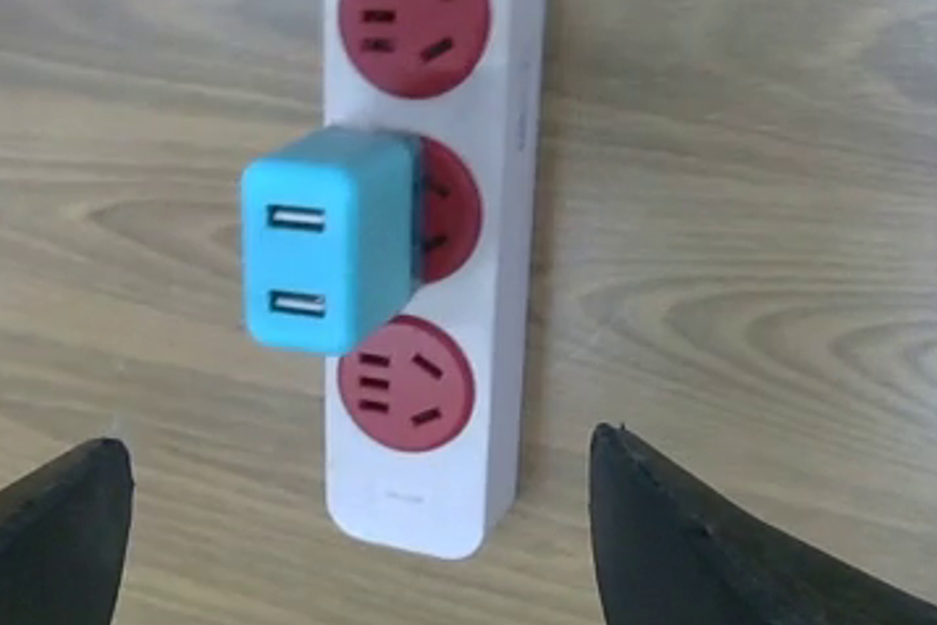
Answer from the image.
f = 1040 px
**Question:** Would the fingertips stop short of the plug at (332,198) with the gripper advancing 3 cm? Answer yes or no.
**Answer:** Yes

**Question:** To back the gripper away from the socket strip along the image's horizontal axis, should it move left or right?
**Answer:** Left

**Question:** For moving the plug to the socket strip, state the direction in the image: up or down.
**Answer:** Down

